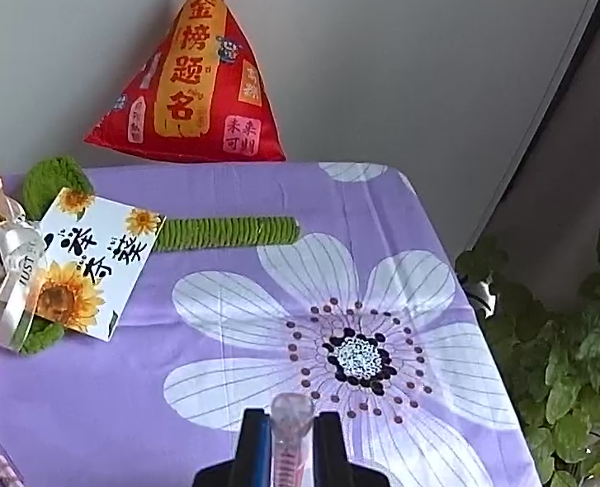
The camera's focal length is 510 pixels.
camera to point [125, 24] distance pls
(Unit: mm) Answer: 521 mm.
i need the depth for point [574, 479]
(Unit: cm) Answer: 53.3 cm.
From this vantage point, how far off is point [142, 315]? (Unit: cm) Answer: 33.3 cm.
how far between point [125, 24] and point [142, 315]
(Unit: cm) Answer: 36.8 cm.
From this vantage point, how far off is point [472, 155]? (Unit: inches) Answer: 31.6 in.
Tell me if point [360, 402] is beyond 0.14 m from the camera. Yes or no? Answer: Yes.
